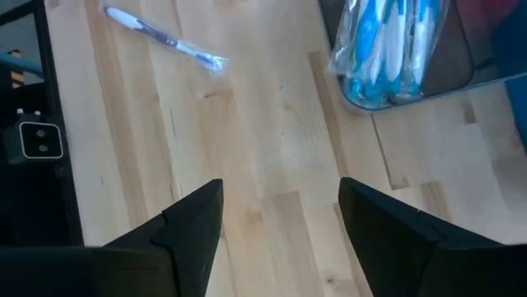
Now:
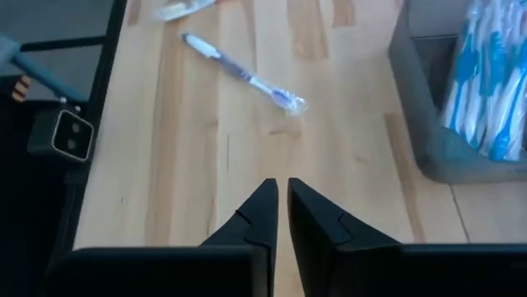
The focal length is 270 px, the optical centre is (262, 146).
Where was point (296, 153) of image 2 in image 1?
[231, 112]
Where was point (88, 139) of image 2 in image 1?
[57, 137]
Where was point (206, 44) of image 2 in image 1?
[127, 15]
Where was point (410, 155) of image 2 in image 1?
[335, 93]
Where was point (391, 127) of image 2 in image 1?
[316, 67]
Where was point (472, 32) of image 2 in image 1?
out of view
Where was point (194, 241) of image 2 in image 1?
[164, 203]
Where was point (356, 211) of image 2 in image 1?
[288, 156]
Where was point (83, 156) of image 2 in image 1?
[58, 153]
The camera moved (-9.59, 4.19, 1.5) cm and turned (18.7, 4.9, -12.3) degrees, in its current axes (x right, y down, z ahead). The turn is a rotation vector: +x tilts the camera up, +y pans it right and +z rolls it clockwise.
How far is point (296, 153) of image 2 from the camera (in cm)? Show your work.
Match in image 1: (231, 112)
Lens distortion: small
Corrected for the turn = (231, 112) rotated by (-18.7, -4.9, 12.3) degrees = (205, 192)
Shift in x = 205 - 296 = -91 px
Pixels from centre = 205 - 262 = -57 px
Depth = (focal length * move right - pixels from centre * move ahead) / shift = (270 * (-9.59) - (-57) * 1.5) / (-91) = (-2589.3 - (-85.5)) / (-91) = -2503.8 / (-91) = 27.5 cm
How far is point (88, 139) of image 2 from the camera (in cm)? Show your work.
Match in image 1: (57, 137)
Lens distortion: small
Corrected for the turn = (57, 137) rotated by (-18.7, -4.9, 12.3) degrees = (12, 178)
Shift in x = 12 - 88 = -76 px
Pixels from centre = 12 - 262 = -250 px
Depth = (focal length * move right - pixels from centre * move ahead) / shift = (270 * (-9.59) - (-250) * 1.5) / (-76) = (-2589.3 - (-375)) / (-76) = -2214.3 / (-76) = 29.1 cm
